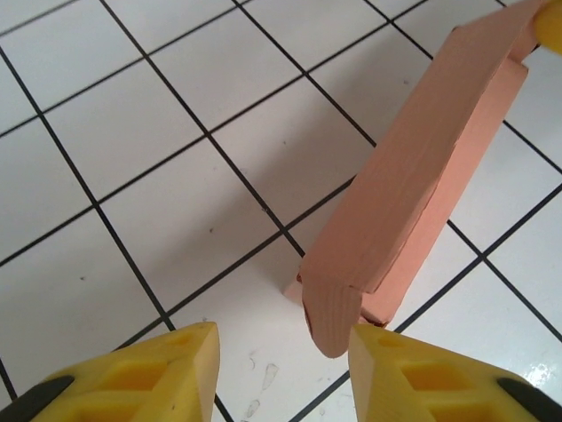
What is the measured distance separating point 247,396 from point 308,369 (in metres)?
0.04

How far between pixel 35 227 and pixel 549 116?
1.347ft

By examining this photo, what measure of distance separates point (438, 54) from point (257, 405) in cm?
22.2

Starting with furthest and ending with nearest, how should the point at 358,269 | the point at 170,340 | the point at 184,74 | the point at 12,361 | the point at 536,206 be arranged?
1. the point at 184,74
2. the point at 536,206
3. the point at 12,361
4. the point at 358,269
5. the point at 170,340

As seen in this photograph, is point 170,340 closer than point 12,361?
Yes

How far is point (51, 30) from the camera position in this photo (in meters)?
0.32

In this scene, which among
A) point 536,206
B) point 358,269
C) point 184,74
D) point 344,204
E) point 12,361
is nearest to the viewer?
point 358,269

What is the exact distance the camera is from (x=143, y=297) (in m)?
0.24

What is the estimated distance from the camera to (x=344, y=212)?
153mm

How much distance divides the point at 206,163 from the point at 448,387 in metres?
0.23

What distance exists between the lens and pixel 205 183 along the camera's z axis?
26.6 cm

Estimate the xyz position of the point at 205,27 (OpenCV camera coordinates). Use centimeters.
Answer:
(-6.9, -16.7, 31.9)

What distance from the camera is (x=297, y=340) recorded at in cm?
22.7

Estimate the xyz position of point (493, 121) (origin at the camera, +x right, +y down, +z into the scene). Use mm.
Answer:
(98, -42, 162)

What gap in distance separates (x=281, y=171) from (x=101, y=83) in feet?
0.58

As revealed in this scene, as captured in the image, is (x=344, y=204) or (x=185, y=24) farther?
(x=185, y=24)

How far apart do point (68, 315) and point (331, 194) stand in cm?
20.0

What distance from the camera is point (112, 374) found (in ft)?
0.22

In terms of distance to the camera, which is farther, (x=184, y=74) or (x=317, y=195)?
(x=184, y=74)

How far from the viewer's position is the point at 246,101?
0.29m

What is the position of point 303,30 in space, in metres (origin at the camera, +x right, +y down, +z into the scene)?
(0.020, -0.164, 0.318)

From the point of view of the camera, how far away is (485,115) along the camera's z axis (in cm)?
15.9

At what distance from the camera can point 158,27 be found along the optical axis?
31.9 cm
